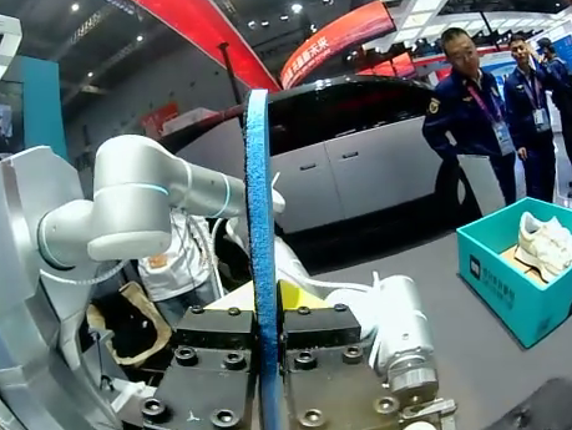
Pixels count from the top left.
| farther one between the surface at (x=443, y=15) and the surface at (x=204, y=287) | The surface at (x=443, y=15) |
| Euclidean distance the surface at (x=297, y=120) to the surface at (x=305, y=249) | 1.35 metres |
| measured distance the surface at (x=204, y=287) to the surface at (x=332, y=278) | 0.68 metres |
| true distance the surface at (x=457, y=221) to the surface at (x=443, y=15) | 6.31 metres |
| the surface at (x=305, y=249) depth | 2.80 metres |
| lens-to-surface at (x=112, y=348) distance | 1.39 metres |
